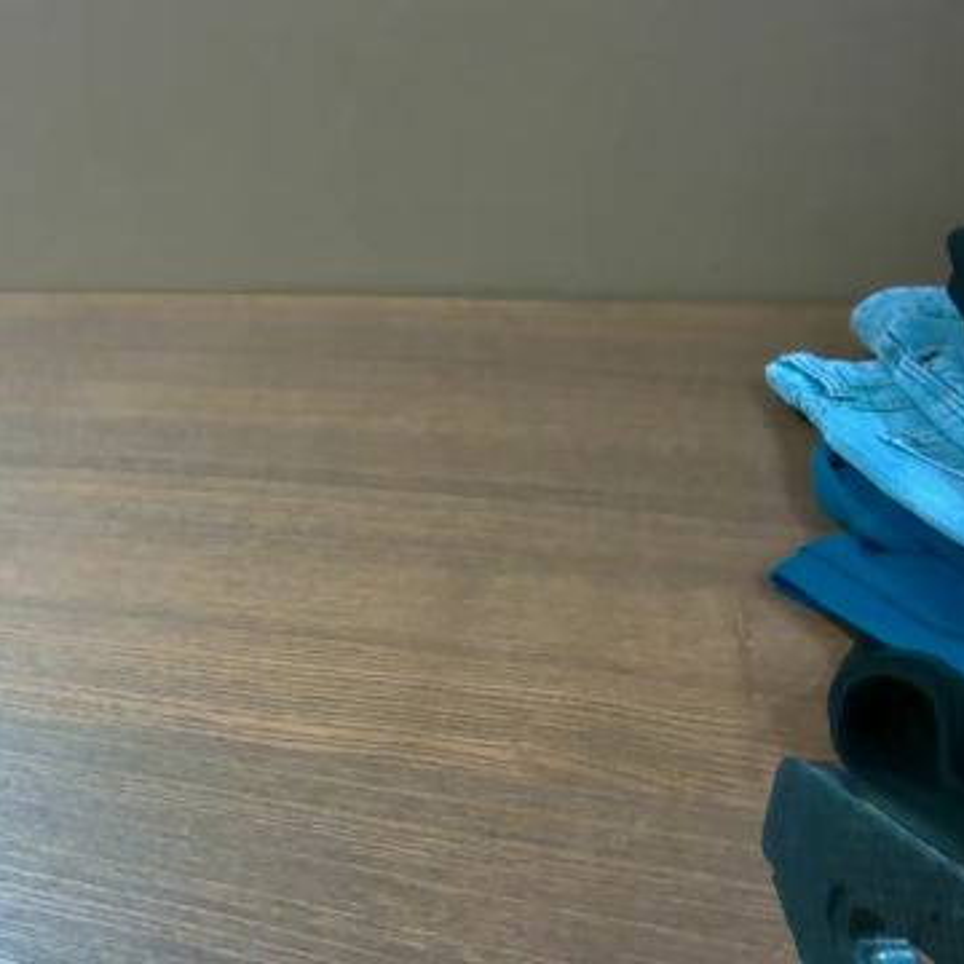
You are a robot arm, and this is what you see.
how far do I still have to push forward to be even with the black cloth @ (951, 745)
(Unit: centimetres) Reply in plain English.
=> Depth-wise, along the approach, the black cloth @ (951, 745) lies in front of the fingers by 12.7 centimetres.
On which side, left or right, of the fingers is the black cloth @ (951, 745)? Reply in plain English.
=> With the gripper as reference, the black cloth @ (951, 745) sits to the right.
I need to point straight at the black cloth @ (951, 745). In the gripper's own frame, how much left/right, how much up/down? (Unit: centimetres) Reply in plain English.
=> To center the black cloth @ (951, 745) on the tool axis, the gripper moves 17.0 centimetres to the right and 10.5 centimetres down.
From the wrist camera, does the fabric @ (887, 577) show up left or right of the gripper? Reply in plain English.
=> Relative to the end effector, the fabric @ (887, 577) falls on the right.
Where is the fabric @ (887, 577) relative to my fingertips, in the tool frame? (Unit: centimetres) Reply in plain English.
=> In the tool frame, the offset from the fingertips to the fabric @ (887, 577) is 18.8 centimetres to the right, 9.1 centimetres down and 20.1 centimetres forward.
